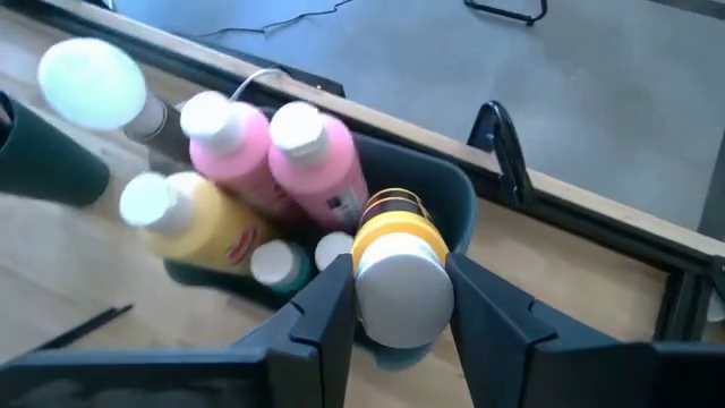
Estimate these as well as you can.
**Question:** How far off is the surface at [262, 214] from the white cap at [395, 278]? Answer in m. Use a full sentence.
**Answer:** The white cap at [395, 278] and the surface at [262, 214] are 0.189 meters apart.

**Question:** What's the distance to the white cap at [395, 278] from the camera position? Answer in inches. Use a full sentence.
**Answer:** Measured from the camera, the white cap at [395, 278] is 3.7 inches away.

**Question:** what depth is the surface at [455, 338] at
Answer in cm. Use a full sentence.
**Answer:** The camera is separated from the surface at [455, 338] by 9.2 centimeters.

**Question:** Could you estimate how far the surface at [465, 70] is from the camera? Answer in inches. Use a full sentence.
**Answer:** The surface at [465, 70] is at a depth of 53.1 inches.

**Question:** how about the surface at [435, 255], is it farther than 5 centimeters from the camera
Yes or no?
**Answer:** Yes.

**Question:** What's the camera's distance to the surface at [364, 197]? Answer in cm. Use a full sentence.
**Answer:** The surface at [364, 197] has a depth from the camera of 25.7 centimeters.

